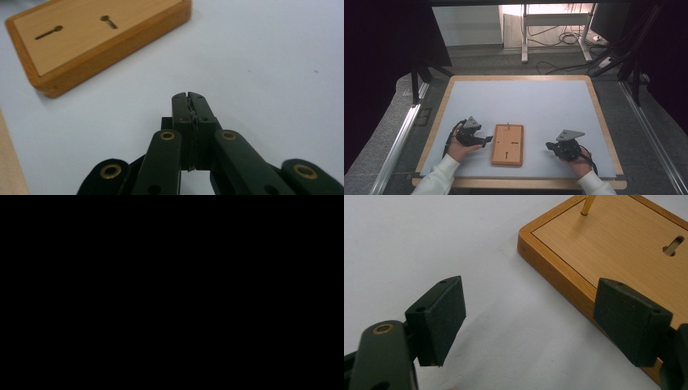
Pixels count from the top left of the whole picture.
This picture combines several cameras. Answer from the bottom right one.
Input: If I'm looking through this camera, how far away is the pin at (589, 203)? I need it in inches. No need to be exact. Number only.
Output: 6
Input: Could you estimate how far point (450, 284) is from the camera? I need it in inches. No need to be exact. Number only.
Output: 3
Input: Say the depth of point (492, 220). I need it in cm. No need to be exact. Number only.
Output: 17
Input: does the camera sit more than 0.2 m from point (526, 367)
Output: Nope
